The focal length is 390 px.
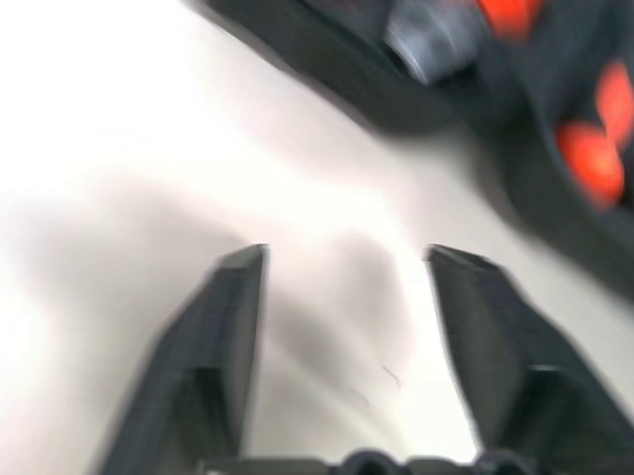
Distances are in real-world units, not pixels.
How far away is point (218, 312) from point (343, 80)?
10.0 cm

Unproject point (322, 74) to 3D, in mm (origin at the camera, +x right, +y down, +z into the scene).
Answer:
(3, -58, 140)

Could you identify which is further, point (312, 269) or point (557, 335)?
point (312, 269)

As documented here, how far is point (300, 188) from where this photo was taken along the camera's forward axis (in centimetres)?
13.3

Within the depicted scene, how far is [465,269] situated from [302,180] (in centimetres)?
6.8

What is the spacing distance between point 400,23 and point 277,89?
1.83 inches

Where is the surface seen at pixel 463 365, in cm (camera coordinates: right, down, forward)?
(3.1, 2.7, 8.1)

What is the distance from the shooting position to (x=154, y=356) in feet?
0.206

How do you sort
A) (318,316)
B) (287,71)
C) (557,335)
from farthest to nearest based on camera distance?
(287,71), (318,316), (557,335)

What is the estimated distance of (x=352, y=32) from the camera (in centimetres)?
12.4

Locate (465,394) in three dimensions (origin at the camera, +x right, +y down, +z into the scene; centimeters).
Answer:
(3.1, 3.3, 8.0)

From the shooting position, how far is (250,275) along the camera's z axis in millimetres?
80

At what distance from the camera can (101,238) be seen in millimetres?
108

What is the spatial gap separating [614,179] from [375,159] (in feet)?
0.261

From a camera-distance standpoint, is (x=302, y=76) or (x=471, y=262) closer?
(x=471, y=262)

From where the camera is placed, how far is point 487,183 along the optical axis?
154mm

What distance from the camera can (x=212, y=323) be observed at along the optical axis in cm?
6.7

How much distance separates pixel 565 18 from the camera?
139 millimetres

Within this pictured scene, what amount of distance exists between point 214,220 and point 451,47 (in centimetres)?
9.4

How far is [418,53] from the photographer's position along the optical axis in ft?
0.413

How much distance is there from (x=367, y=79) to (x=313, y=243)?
59mm

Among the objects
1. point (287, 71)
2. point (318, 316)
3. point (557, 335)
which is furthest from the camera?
point (287, 71)
